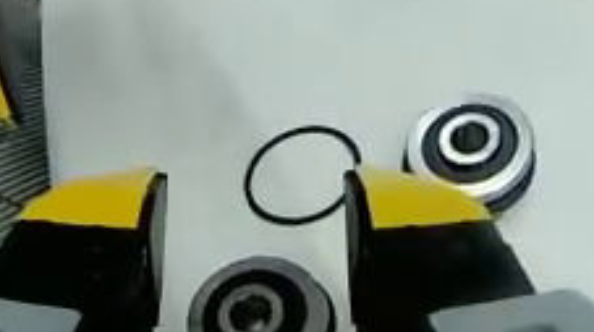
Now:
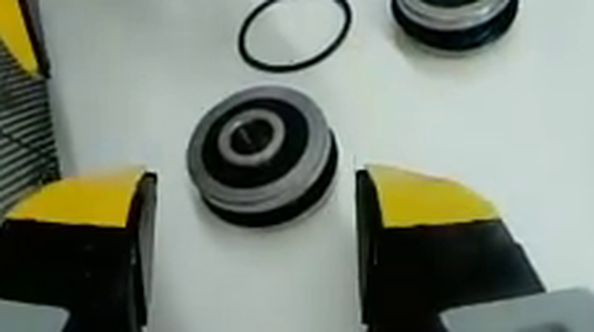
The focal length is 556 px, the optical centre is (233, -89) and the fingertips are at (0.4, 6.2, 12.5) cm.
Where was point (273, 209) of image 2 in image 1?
out of view
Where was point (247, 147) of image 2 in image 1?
[247, 327]
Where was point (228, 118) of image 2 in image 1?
[227, 291]
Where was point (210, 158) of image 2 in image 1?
out of view
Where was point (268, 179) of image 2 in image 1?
out of view
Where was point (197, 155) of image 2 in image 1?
[198, 327]
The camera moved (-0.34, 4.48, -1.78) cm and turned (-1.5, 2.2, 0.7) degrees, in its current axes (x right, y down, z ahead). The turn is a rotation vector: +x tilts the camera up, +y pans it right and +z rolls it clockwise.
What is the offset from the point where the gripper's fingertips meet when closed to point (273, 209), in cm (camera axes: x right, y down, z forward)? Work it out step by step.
Same point in image 1: out of view, so can't triangulate
Depth ≈ 12.9 cm
Right of the camera ≈ 1.0 cm
Down from the camera ≈ 7.7 cm
Offset = (right, down, depth) - fingertips = (1.0, 7.7, 12.9) - (0.4, 6.2, 12.5) = (0.6, 1.5, 0.4) cm
Between the fingers? maybe
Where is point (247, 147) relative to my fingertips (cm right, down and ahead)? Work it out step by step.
Same point in image 1: (247, 327)
Lens distortion: too large to triangulate
Depth ≈ 14.3 cm
Right of the camera ≈ 0.4 cm
Down from the camera ≈ 6.5 cm
Offset = (right, down, depth) - fingertips = (0.4, 6.5, 14.3) - (0.4, 6.2, 12.5) = (0.0, 0.3, 1.8) cm
Between the fingers? no
